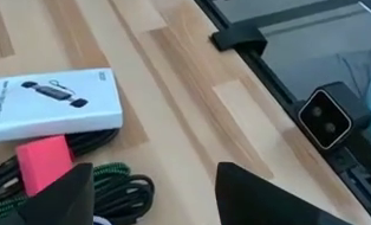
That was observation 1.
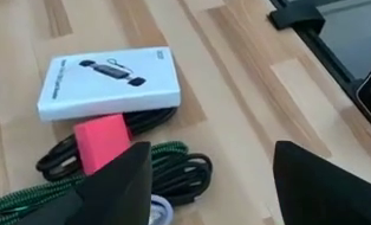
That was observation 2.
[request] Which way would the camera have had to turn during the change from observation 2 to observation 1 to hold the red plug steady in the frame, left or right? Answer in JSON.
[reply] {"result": "left"}
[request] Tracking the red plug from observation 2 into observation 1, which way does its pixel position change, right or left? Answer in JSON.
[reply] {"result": "left"}
